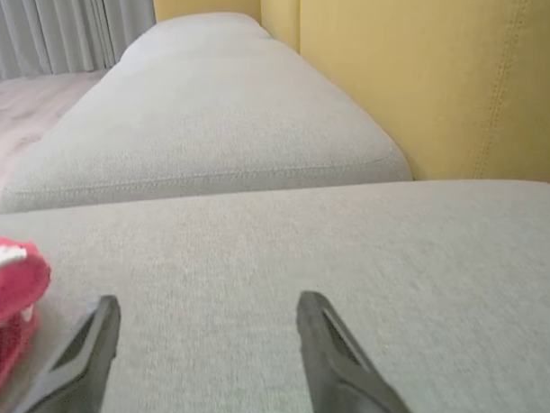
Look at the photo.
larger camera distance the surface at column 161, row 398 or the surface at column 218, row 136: the surface at column 218, row 136
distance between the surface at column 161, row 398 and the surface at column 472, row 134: 0.500 metres
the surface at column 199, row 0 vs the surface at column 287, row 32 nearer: the surface at column 287, row 32
